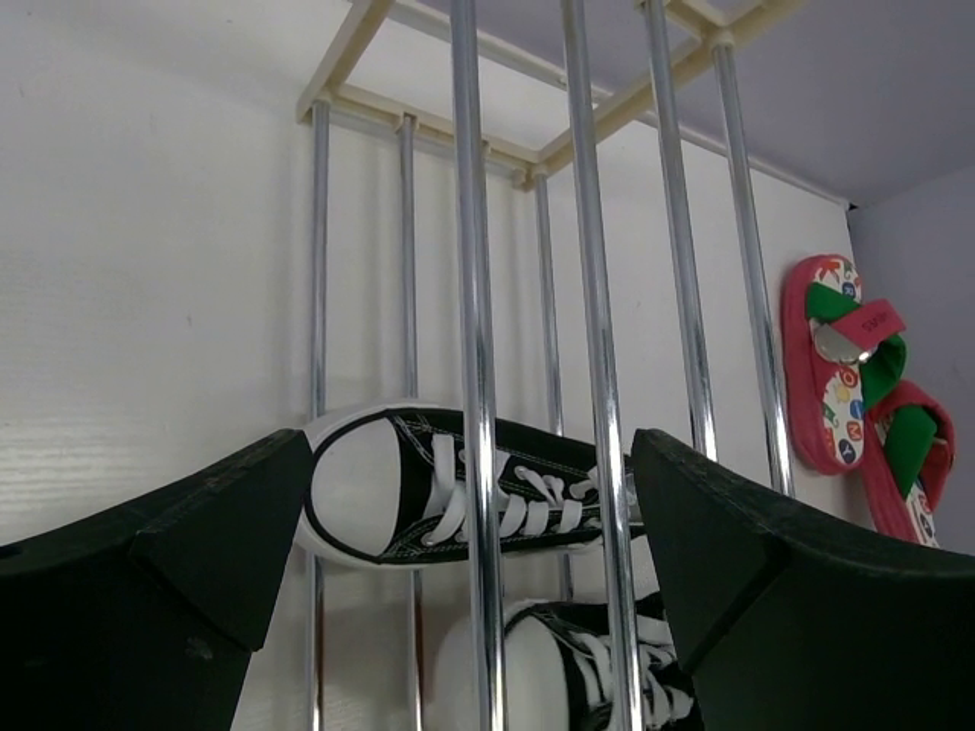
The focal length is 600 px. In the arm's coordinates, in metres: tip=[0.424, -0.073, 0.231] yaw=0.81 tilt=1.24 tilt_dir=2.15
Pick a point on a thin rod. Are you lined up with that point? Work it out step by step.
Thin rod: at (607, 448)
Going straight down, the gripper lands at: (259, 497)
Gap right in the image: about 0.072 m
Gap up in the image: about 0.007 m
Image right, in the arm's axes = (cos(yaw), sin(yaw)) = (cos(0.81), sin(0.81)) = (0.689, 0.724)
Image up, in the arm's axes = (-sin(yaw), cos(yaw)) = (-0.724, 0.689)
Move = gap right * image right + gap up * image up = 0.072 * (0.689, 0.724) + 0.007 * (-0.724, 0.689) = (0.045, 0.057) m
New position = tip + move = (0.424, -0.073) + (0.045, 0.057) = (0.469, -0.016) m
Distance to move = sqrt(0.045^2 + 0.057^2) = 0.073 m
Lined up (within 0.02 m)? 0.073 >= 0.02, so no
